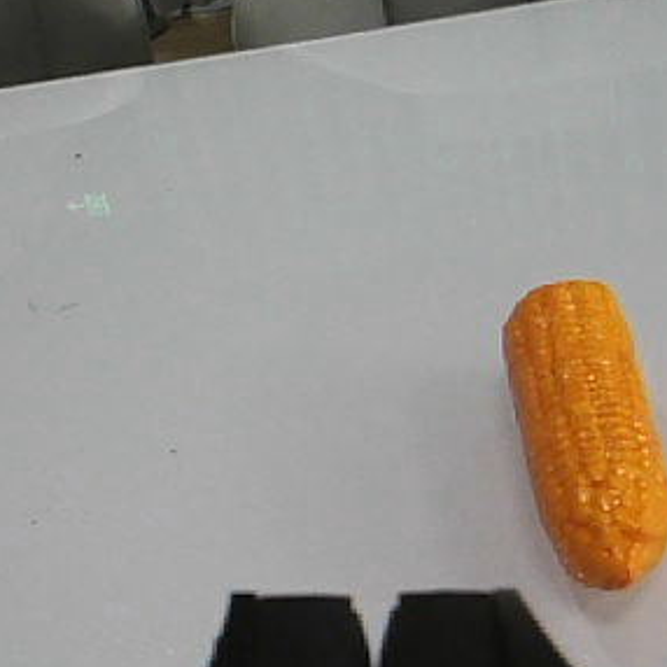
Input: Could a parallel gripper set to 9.3 cm close around the orange corn cob?
Output: yes
Input: Quick one: depth of the orange corn cob? Reply in plain English.
Output: Maybe 33.2 cm.
